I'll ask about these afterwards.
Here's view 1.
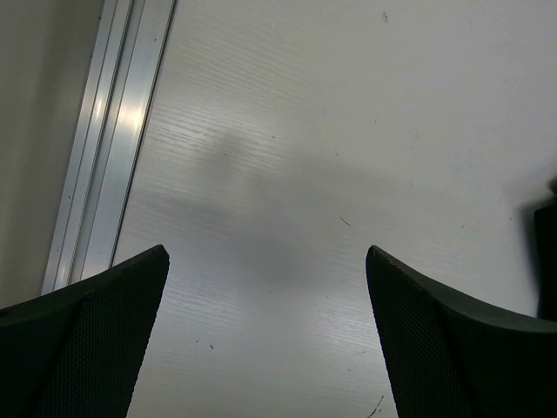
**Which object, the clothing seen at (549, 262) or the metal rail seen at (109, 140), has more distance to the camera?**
clothing

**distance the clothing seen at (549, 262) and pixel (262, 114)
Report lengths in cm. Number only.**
30.9

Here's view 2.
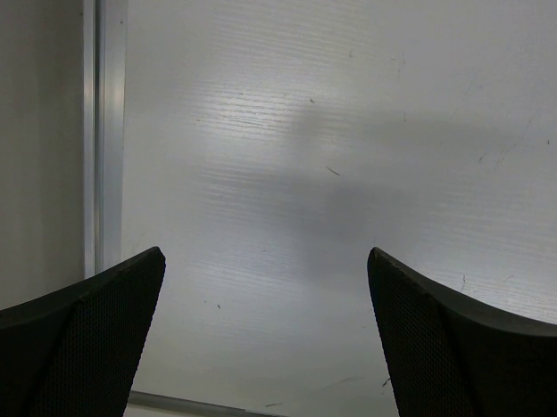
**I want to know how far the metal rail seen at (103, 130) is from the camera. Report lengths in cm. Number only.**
29.9

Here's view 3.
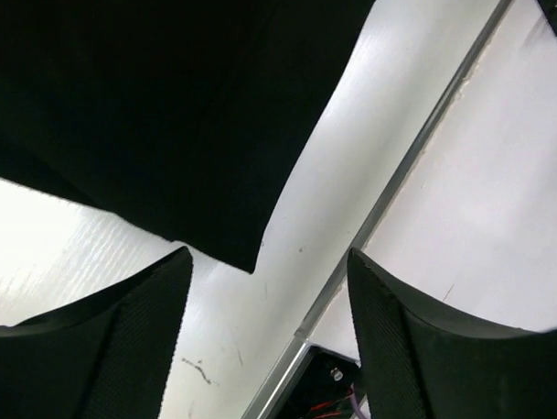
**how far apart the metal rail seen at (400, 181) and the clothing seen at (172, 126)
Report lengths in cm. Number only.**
21.8

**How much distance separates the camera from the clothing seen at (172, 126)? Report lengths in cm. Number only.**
25.3

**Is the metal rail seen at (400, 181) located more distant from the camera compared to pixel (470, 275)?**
No

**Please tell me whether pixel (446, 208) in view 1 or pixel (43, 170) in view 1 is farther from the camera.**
pixel (446, 208) in view 1

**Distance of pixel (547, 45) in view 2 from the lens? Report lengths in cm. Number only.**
25.3

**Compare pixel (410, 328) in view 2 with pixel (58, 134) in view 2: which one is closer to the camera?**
pixel (410, 328) in view 2

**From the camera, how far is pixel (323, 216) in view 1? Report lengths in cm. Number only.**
29.0

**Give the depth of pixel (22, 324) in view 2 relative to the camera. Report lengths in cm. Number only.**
6.8

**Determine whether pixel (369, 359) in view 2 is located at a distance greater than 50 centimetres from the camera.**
No

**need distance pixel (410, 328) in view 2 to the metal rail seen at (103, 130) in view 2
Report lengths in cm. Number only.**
29.3

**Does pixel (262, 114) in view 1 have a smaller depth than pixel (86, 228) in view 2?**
Yes

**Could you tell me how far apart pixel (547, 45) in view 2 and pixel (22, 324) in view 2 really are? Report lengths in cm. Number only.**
33.8

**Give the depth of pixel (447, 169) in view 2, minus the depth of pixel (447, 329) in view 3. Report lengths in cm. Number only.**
21.0

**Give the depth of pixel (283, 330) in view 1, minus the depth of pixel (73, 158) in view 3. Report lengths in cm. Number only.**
6.7

